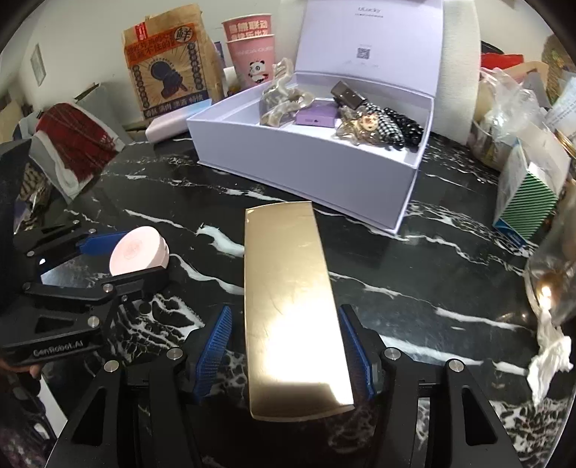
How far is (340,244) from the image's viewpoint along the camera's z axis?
0.160 m

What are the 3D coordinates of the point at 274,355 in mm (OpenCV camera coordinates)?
(-6, 51, 86)

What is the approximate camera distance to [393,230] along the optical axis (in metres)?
0.161

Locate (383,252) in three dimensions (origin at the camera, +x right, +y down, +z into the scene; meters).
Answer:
(0.068, 0.013, 0.152)

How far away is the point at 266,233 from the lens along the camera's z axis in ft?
0.396

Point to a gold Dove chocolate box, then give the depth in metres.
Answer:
(292,303), 0.100 metres

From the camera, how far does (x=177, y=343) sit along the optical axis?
0.397ft

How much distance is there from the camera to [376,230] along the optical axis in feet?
0.543

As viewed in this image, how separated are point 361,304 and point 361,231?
0.058 m

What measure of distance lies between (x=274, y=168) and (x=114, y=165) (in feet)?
1.095

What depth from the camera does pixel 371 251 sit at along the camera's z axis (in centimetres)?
15.4

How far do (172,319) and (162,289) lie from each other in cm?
2.7

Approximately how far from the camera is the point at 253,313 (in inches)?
3.87

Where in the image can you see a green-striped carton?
[530, 195]

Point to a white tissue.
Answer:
[548,351]

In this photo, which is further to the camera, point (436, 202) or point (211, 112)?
point (211, 112)

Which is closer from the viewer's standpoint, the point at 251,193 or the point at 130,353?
the point at 130,353

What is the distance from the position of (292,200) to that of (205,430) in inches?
7.12

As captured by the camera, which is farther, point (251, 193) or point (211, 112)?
point (211, 112)

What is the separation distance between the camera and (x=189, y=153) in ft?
0.906
